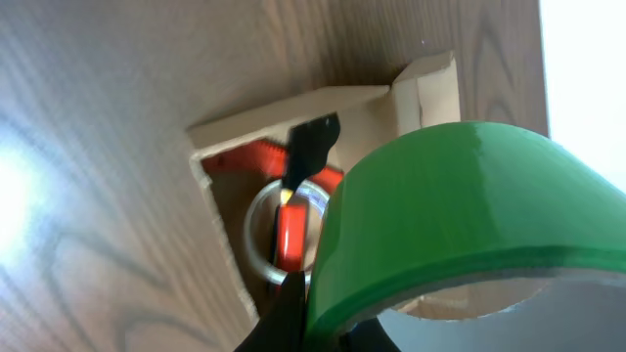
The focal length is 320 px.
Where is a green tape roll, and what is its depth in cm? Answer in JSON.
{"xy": [470, 204], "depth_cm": 6.5}
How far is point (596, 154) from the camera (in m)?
0.440
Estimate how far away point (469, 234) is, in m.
0.060
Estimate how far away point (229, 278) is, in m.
0.322
